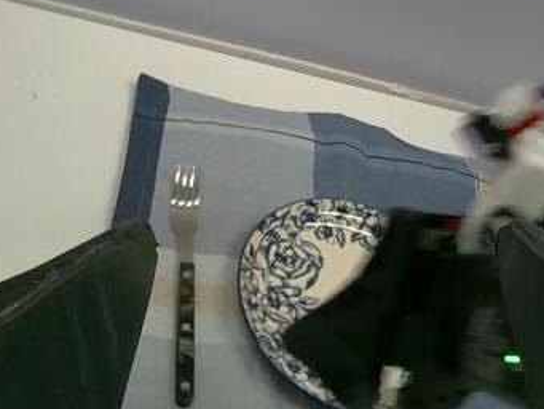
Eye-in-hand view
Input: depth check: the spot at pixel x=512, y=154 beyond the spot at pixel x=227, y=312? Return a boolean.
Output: false
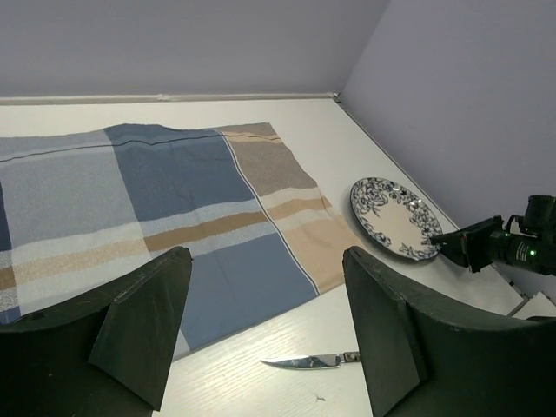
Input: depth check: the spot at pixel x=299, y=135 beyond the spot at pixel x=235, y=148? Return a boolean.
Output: true
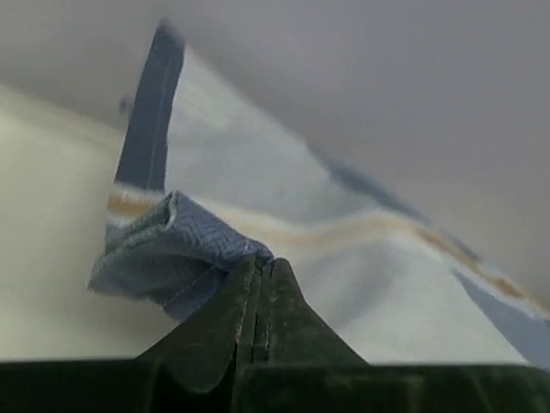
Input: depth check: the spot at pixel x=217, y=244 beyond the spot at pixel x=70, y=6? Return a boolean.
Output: false
